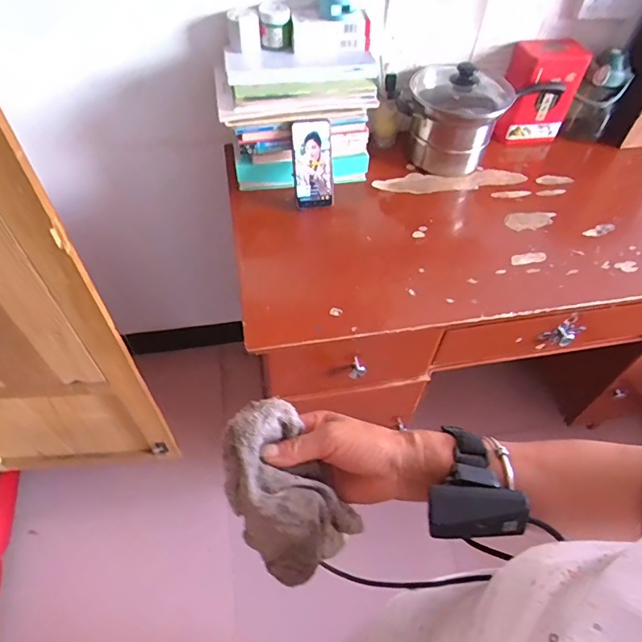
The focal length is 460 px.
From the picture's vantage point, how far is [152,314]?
5.025ft

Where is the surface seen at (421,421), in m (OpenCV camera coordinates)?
(0.333, 0.333, 1.533)

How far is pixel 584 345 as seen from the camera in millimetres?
984

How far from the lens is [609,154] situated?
1.089 m

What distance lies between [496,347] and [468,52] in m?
0.623

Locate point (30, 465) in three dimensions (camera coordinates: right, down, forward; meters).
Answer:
(-0.763, 0.380, 1.212)

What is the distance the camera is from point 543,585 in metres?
0.229

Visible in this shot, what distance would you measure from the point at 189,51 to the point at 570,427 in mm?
1454

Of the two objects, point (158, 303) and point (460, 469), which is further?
point (158, 303)

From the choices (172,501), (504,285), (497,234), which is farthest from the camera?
(172,501)

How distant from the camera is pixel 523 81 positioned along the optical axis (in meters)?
1.008

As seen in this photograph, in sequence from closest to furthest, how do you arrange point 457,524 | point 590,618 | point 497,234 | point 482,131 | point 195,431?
point 590,618 → point 457,524 → point 482,131 → point 497,234 → point 195,431

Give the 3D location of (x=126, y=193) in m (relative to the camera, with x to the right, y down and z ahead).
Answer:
(-0.541, -0.355, 1.283)

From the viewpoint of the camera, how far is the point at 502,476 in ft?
1.173

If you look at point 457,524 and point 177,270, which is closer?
point 457,524

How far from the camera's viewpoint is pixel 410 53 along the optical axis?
100.6cm

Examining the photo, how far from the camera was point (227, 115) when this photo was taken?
2.713ft

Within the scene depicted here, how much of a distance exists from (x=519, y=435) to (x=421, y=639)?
1321 millimetres

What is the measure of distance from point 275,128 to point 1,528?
1.191 metres

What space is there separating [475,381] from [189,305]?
0.958 metres

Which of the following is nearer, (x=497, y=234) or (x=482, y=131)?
(x=482, y=131)

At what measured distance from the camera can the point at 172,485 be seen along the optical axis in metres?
1.473

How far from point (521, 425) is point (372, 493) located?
1271 mm
